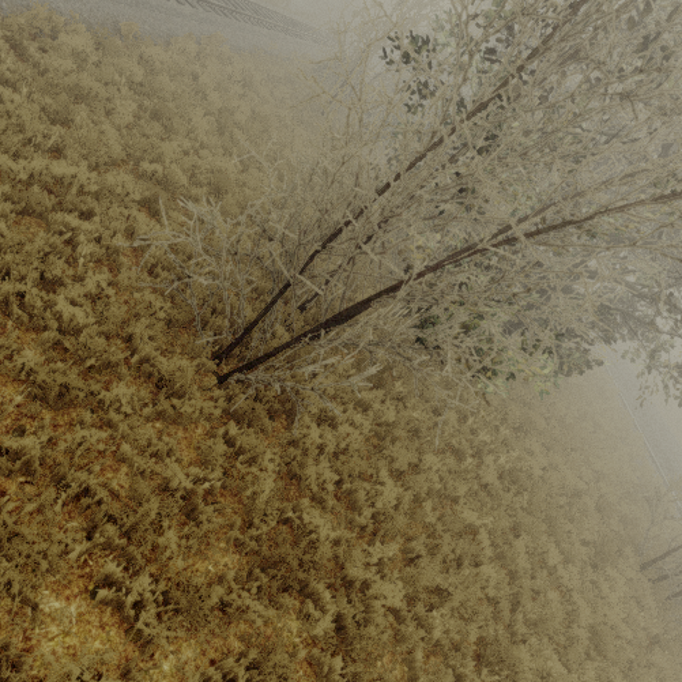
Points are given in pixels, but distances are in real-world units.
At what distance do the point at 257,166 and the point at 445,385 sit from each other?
26.5 feet

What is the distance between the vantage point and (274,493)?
238 inches

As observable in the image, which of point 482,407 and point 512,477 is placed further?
point 482,407

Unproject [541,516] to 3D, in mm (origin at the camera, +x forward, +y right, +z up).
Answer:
(10096, 4692, -4056)

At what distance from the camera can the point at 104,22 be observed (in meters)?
11.2

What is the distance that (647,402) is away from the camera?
98.5 ft

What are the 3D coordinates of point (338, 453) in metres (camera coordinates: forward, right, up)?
(7.72, -0.01, -1.92)

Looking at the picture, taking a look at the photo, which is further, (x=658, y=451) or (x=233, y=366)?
(x=658, y=451)

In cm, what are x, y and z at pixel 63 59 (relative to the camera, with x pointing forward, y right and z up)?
(926, -579, 595)

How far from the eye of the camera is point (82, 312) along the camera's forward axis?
5710 millimetres

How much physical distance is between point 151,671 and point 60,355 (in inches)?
142

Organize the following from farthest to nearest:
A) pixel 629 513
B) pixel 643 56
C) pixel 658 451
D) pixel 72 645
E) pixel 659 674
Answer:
pixel 658 451, pixel 629 513, pixel 659 674, pixel 643 56, pixel 72 645

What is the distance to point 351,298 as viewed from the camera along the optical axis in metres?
11.3

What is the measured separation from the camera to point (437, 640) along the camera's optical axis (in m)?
6.50

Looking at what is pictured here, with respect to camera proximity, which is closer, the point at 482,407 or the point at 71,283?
the point at 71,283

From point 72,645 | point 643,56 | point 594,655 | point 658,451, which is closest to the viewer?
point 72,645

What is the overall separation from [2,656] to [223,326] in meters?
4.58

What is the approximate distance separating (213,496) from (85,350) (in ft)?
7.87

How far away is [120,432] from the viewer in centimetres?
538

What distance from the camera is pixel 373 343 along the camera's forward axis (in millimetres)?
7552

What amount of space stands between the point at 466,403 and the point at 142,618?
874cm

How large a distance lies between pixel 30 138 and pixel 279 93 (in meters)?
12.5

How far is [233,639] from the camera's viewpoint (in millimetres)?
5068
